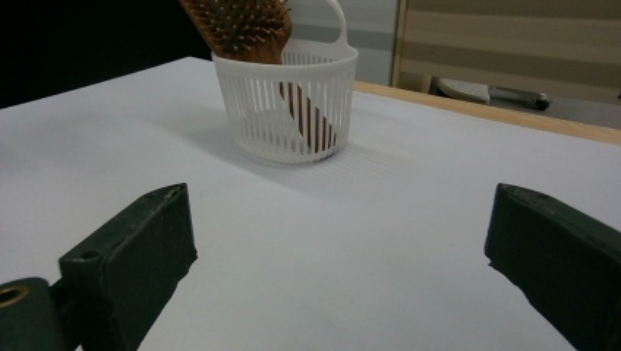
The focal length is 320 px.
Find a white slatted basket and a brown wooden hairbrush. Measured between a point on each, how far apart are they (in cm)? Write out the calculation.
White slatted basket: at (283, 110), depth ≈ 26.7 cm
Brown wooden hairbrush: at (242, 25), depth ≈ 27.5 cm
Offset in the image plane ≈ 8.4 cm
Depth offset = 27.5 - 26.7 = 0.8 cm
Distance = √(offset in the image plane² + depth offset²) = √(8.4² + 0.8²) = 8.4 cm
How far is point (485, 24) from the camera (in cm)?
119.4
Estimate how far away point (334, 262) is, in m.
0.209
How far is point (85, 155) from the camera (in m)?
0.335
